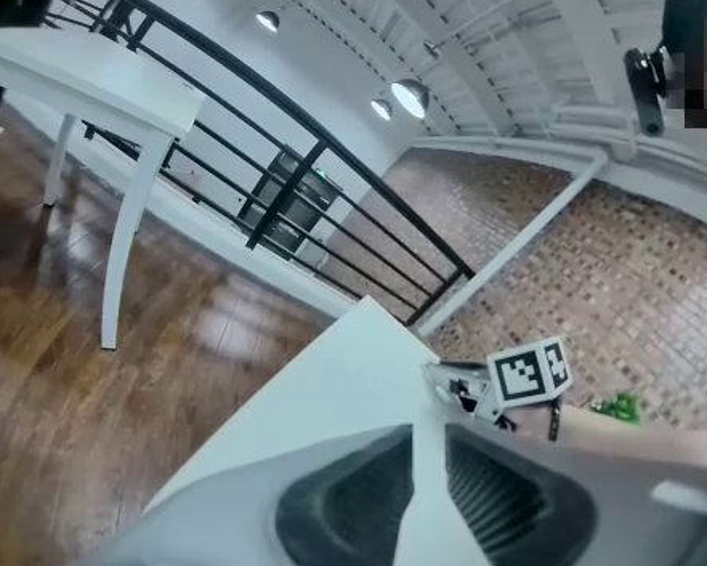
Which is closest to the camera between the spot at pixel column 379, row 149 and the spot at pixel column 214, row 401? the spot at pixel column 214, row 401
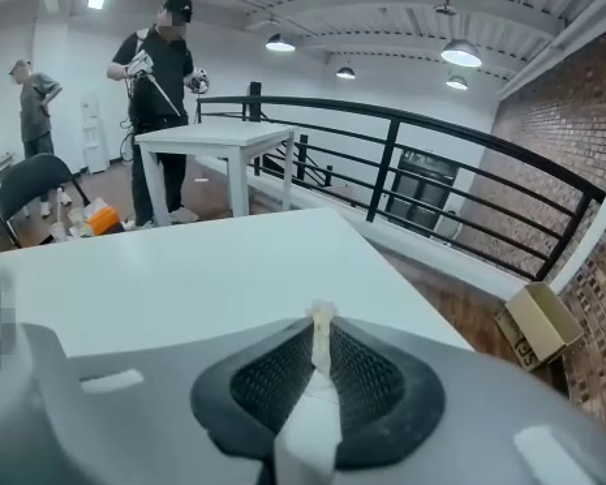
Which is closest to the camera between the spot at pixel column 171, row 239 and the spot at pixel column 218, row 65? the spot at pixel column 171, row 239
